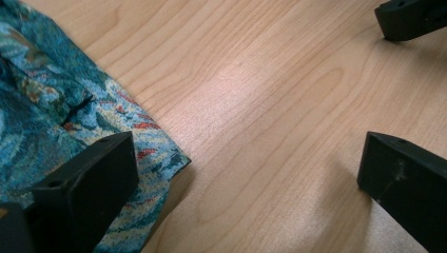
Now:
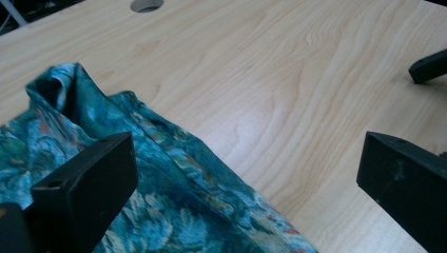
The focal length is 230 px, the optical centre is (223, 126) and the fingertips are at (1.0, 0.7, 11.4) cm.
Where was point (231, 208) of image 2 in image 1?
[54, 92]
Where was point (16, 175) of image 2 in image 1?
out of view
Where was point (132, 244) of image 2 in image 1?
out of view
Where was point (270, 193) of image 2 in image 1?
[145, 83]
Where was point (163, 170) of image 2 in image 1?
out of view
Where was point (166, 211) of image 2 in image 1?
out of view
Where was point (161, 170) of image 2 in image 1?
out of view
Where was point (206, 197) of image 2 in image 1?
[22, 81]
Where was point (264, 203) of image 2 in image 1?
[117, 93]
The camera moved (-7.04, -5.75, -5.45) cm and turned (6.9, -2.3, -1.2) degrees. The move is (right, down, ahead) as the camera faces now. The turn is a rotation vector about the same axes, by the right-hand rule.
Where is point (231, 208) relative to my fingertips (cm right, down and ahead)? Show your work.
In image 1: (54, 92)
Lens distortion: small
Corrected for the turn = (54, 92) rotated by (-6.9, 2.3, 1.2) degrees = (70, 117)
Parallax in x = 70 - 231 = -161 px
Pixels from centre = 70 - 223 = -153 px
Depth = (focal length * move right - pixels from centre * move ahead) / parallax = (230 * (-7.04) - (-153) * (-5.45)) / (-161) = (-1619.2 - 833.85) / (-161) = -2453.05 / (-161) = 15.2 cm
Right of the camera = (x - centre x) * depth / focal length = (231 - 223) * 15.2 / 230 = 0.5 cm
Down from the camera = (y - centre y) * depth / focal length = (208 - 126) * 15.2 / 230 = 5.4 cm
From the fingertips = (right, down, depth) - fingertips = (0.5, 5.4, 15.2) - (1.0, 0.7, 11.4) = (-0.5, 4.7, 3.8) cm
Between the fingers? no
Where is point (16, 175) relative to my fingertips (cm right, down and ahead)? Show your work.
In image 1: out of view, so can't triangulate
Estimated depth: about 17.1 cm
Right of the camera: about -15.6 cm
Down from the camera: about 3.7 cm
From the fingertips = (right, down, depth) - fingertips = (-15.6, 3.7, 17.1) - (1.0, 0.7, 11.4) = (-16.6, 3.0, 5.7) cm
Between the fingers? no
